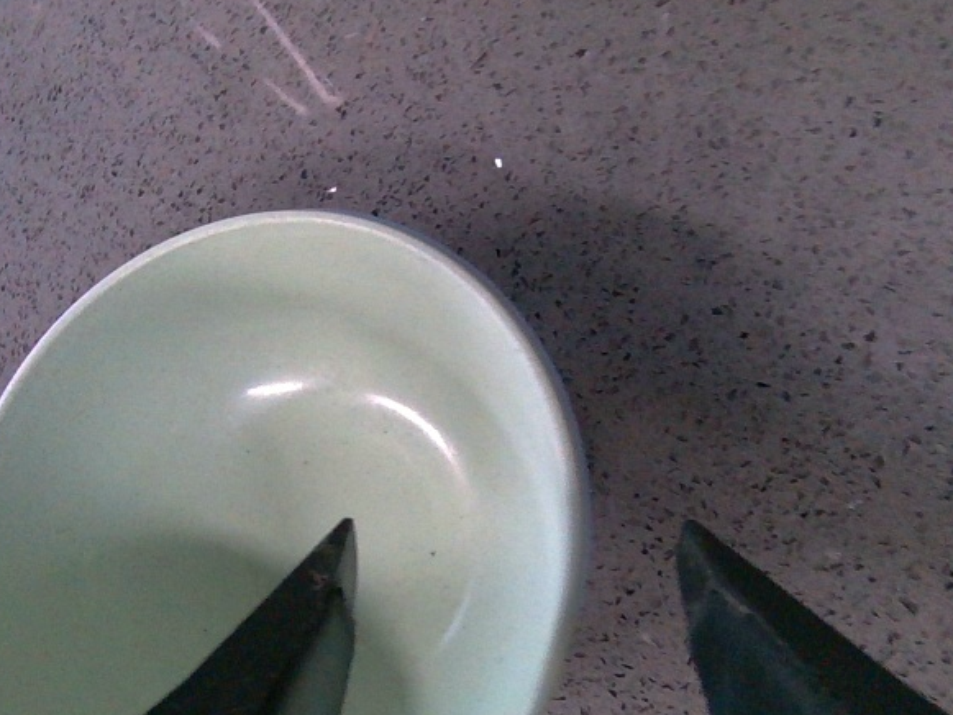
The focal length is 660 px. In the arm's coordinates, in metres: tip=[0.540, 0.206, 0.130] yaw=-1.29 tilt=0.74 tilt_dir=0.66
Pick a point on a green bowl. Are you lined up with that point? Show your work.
Green bowl: pixel (281, 374)
Going straight down, the gripper lands at: (576, 518)
Error right in the image ≈ -0.083 m
Error up in the image ≈ 0.040 m
Image right, in the arm's axes = (cos(yaw), sin(yaw)) = (cos(-1.29), sin(-1.29)) = (0.277, -0.961)
Image up, in the arm's axes = (-sin(yaw), cos(yaw)) = (0.961, 0.277)
Move = error right × image right + error up × image up = -0.083 × (0.277, -0.961) + 0.040 × (0.961, 0.277) = (0.015, 0.091) m
New position = tip + move = (0.540, 0.206) + (0.015, 0.091) = (0.555, 0.297) m
Length of the move = √(0.015² + 0.091²) = 0.092 m
Lined up (within 0.02 m)? 0.092 ≥ 0.02, so no
